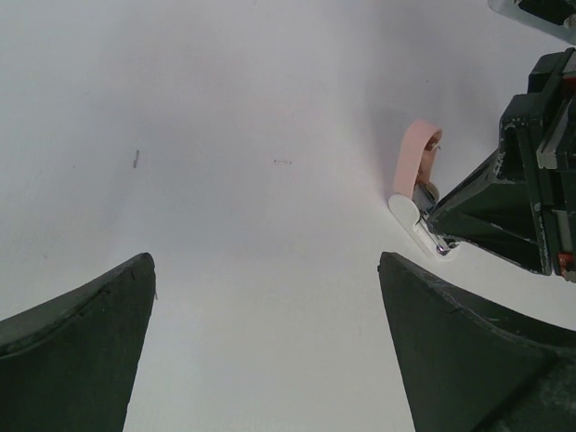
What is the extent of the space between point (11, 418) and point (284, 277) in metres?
0.209

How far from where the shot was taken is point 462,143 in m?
0.347

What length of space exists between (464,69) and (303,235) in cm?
23.1

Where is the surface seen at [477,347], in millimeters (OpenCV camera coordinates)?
(38, 27, 82)

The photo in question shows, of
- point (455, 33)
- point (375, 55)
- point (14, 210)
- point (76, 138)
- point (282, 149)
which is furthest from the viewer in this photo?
point (455, 33)

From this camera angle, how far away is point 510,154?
19.1 cm

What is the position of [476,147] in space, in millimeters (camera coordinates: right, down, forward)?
(161, -59, 350)

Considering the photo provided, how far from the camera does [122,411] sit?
0.373 feet

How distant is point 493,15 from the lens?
1.333ft

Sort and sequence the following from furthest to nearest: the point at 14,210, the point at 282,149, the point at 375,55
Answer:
the point at 375,55, the point at 282,149, the point at 14,210

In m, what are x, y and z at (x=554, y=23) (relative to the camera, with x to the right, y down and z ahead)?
(0.099, -0.072, 0.152)

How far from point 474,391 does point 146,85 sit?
272mm

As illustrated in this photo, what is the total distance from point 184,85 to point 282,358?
0.201 m

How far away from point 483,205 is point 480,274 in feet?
0.354

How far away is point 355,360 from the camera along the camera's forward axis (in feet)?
0.877

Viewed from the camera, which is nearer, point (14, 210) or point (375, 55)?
point (14, 210)

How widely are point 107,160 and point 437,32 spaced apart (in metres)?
0.313

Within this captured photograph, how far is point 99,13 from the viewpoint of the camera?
0.284 m

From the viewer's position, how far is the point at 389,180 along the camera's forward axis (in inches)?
12.41

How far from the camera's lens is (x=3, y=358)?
6.3 centimetres

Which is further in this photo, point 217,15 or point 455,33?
point 455,33

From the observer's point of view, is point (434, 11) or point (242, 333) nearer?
point (242, 333)

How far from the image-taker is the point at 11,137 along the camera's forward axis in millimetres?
243
